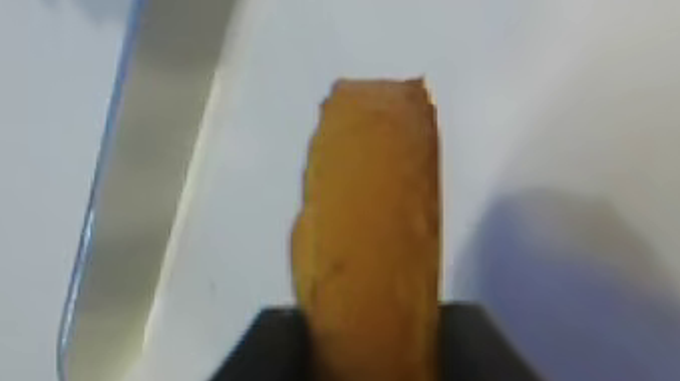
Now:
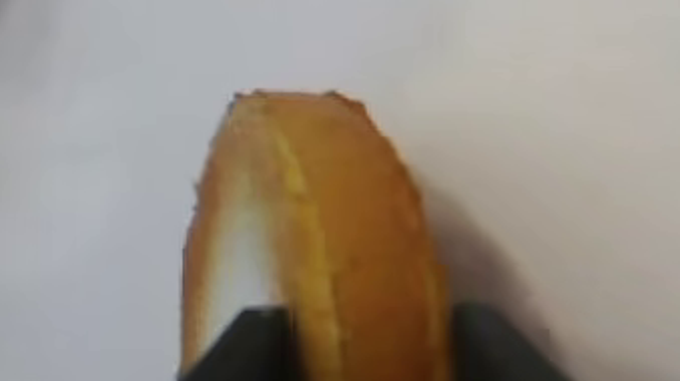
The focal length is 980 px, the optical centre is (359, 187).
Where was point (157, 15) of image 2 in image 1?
out of view
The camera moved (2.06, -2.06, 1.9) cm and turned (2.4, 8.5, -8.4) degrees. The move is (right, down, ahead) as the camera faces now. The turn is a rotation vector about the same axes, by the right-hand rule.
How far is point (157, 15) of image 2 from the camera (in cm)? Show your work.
In image 1: out of view, so can't triangulate
Estimated depth ≈ 20.6 cm
